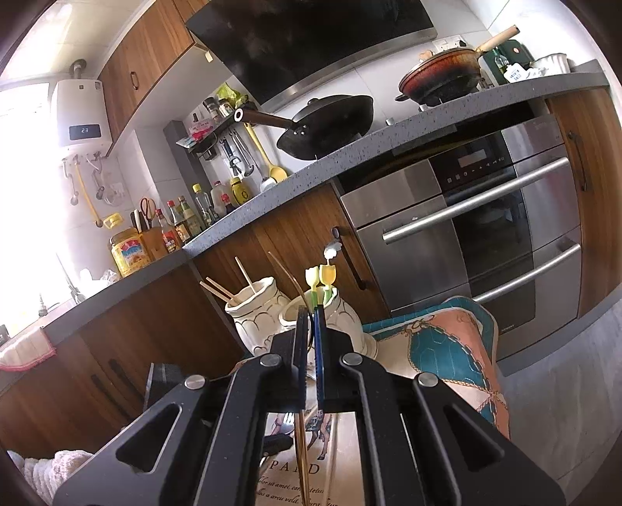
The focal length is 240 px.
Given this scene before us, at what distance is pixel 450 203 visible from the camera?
0.416 m

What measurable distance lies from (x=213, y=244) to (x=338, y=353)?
565 millimetres

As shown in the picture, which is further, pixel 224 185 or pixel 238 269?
pixel 224 185

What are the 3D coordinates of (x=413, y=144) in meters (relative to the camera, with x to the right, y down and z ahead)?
(0.253, -0.265, 0.488)

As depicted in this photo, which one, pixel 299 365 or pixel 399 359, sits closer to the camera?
pixel 299 365

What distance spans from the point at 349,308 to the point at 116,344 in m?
0.507

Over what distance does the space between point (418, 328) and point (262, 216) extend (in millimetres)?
408

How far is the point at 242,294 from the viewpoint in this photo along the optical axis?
358 millimetres

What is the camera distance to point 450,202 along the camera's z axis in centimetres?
41.6

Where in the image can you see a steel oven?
(486, 241)

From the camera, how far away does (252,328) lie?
0.974 feet

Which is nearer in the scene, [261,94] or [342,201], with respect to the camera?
[342,201]

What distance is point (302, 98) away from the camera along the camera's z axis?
3.044 ft

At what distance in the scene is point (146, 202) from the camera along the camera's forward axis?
93.1 cm

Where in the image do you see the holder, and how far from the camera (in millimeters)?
[268,315], 300 millimeters

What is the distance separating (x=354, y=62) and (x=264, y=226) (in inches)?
33.02

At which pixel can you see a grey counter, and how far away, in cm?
[275,198], 49.5 cm

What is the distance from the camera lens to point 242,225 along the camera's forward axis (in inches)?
21.26

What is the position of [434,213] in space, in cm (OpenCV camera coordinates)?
(23.8, -7.9, 40.1)

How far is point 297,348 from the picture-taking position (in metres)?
0.088
